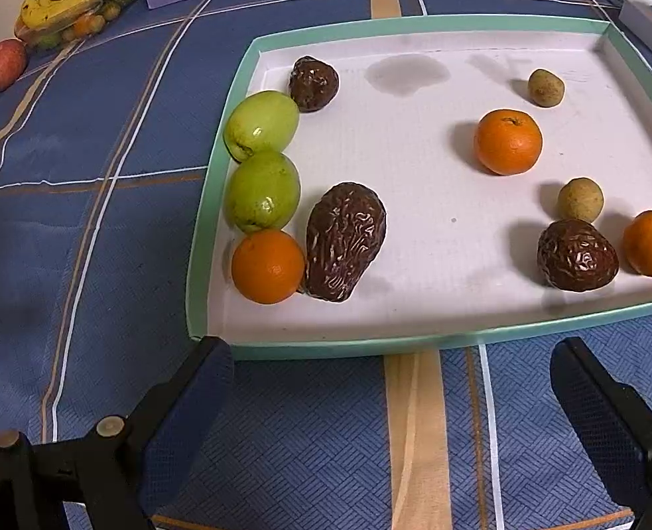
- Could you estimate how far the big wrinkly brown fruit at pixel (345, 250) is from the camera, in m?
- approximately 0.181 m
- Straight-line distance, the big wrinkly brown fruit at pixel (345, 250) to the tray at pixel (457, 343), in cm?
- approximately 6.3 cm
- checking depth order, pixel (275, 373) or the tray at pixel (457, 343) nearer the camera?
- the tray at pixel (457, 343)
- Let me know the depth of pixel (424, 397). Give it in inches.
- approximately 6.7 in
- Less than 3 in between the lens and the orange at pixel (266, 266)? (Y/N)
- N
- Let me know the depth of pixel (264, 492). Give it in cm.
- approximately 16.1 cm
